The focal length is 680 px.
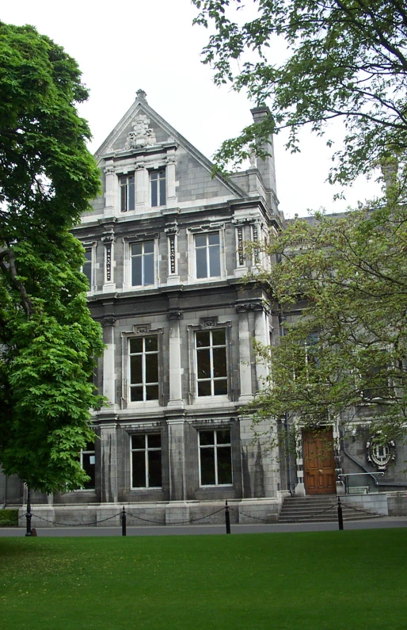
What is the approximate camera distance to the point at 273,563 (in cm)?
1325

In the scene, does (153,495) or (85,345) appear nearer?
(85,345)

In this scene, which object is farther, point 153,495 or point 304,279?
point 153,495

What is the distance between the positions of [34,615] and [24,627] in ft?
2.34

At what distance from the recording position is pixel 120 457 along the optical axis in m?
28.9

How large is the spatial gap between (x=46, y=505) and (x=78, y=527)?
1.99 meters

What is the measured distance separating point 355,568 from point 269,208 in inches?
859

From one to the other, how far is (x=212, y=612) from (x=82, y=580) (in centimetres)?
390

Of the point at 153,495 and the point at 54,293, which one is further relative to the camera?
the point at 153,495

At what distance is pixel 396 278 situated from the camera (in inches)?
654

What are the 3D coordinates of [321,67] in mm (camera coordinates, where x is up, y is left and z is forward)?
(4504, -2144, 12328)

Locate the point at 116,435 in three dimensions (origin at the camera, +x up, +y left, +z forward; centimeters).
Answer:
(-517, 376, 2903)

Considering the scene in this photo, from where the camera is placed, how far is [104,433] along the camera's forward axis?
29078 millimetres

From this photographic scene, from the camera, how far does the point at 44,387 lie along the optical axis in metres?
13.9

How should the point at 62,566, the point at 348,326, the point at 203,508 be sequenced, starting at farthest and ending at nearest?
the point at 203,508 → the point at 348,326 → the point at 62,566

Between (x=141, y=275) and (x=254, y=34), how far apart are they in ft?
62.3

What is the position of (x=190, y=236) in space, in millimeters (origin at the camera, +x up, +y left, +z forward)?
(3508, 585, 30266)

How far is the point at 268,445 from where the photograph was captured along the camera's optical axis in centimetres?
2688

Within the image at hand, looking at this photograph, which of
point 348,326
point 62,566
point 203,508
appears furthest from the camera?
point 203,508

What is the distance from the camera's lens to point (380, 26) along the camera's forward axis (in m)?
11.9

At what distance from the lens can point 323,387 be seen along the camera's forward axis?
57.9 feet

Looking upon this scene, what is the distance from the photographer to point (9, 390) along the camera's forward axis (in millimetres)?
15688

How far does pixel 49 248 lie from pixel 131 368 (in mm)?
14241
